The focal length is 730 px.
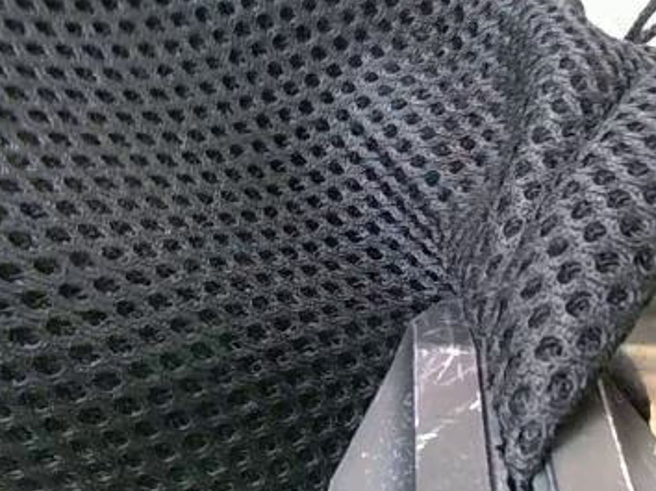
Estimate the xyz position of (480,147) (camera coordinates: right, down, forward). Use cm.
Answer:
(2.3, -1.4, 10.7)

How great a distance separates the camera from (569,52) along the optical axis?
0.298ft

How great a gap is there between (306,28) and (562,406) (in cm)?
8.1

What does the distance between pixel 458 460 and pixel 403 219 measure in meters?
0.054

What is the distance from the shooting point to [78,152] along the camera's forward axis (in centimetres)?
10.2

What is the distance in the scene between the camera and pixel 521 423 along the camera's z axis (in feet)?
0.198

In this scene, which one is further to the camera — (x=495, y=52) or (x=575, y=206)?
(x=495, y=52)

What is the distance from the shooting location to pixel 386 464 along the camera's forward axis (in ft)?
0.198

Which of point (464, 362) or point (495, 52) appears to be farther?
point (495, 52)

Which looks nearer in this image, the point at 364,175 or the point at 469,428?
the point at 469,428

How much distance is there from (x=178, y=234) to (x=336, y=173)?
0.094ft

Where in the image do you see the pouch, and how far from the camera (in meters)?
(152,191), 0.103 meters

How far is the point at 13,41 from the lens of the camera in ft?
0.354

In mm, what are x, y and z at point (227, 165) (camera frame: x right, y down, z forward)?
(-15, -12, 111)

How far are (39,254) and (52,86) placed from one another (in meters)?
0.030

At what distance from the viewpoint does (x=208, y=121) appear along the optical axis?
11.3 cm

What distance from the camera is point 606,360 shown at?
62mm

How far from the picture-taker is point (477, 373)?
6.6 centimetres
